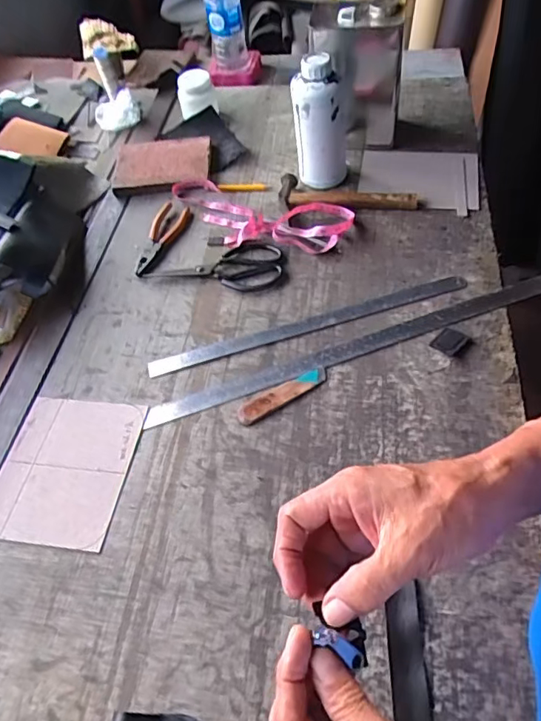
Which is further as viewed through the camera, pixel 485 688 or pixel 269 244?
pixel 269 244

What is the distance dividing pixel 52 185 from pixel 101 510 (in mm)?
642

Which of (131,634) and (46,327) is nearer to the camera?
(131,634)

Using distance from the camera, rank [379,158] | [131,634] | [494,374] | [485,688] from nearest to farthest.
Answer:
[485,688] → [131,634] → [494,374] → [379,158]

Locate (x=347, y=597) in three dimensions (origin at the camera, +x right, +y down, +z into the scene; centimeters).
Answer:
(4.1, 12.5, 29.2)

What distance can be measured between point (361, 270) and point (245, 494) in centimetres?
40.4

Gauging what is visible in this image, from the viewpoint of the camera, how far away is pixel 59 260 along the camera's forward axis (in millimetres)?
914

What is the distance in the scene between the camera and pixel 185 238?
943 millimetres

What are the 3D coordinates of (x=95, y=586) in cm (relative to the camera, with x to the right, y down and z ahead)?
(-19.3, 24.8, 61.5)

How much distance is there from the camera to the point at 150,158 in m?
1.05

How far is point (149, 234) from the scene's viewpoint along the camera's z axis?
0.96m

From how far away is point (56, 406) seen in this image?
761mm

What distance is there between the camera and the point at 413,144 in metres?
1.02

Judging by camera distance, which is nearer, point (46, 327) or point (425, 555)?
point (425, 555)

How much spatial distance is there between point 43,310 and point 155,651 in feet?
1.76

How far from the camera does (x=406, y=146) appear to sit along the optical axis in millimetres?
1023

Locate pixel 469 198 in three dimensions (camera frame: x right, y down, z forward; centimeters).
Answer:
(38.1, -31.1, 99.6)

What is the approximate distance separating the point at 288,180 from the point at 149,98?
1.796ft

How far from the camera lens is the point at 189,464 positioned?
68.5cm

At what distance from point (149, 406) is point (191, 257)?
28.8 cm

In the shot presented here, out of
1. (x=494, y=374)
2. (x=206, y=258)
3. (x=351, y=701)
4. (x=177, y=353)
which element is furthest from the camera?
(x=206, y=258)

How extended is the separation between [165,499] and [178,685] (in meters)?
0.19

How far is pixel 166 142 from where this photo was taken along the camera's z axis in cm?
109.0
